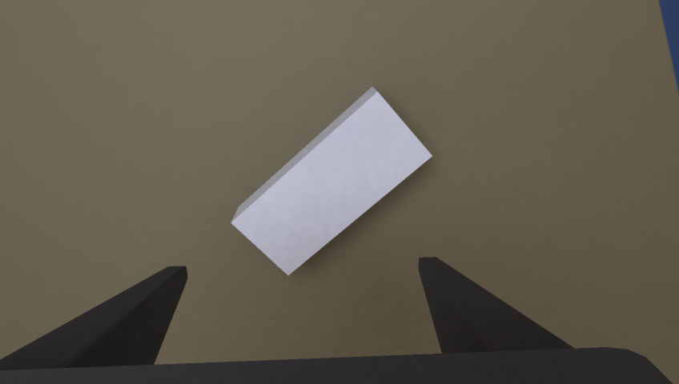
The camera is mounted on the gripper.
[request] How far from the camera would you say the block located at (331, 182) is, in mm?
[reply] 208 millimetres or so.
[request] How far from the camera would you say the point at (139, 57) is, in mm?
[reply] 207 millimetres or so.
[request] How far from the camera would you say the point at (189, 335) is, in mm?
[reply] 260 millimetres or so.
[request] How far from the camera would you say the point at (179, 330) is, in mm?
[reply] 258 millimetres or so.
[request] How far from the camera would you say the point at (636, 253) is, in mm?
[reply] 252 millimetres or so.
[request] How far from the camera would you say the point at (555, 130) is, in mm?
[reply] 226 millimetres or so.
